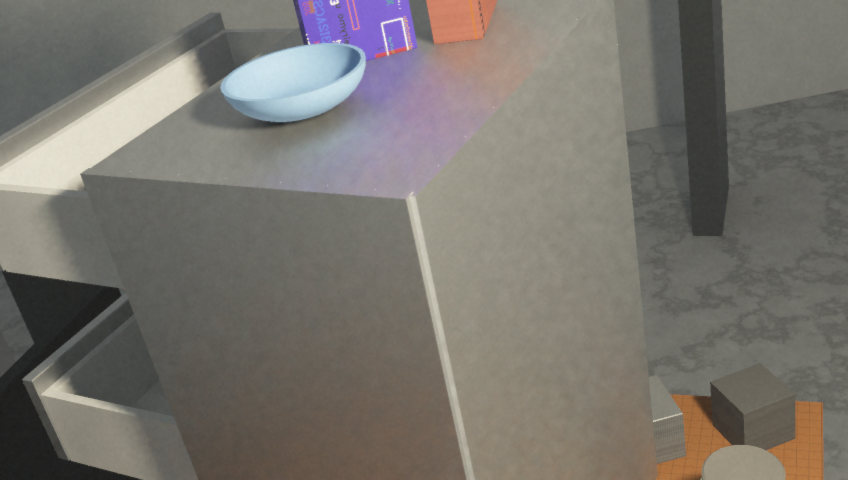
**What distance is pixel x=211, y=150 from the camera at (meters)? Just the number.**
0.650

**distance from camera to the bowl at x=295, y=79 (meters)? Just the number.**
0.711

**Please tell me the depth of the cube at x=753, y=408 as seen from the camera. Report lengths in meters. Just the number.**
1.004

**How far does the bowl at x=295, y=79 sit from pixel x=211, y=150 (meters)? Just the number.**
0.094

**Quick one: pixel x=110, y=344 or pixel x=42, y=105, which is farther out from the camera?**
pixel x=42, y=105

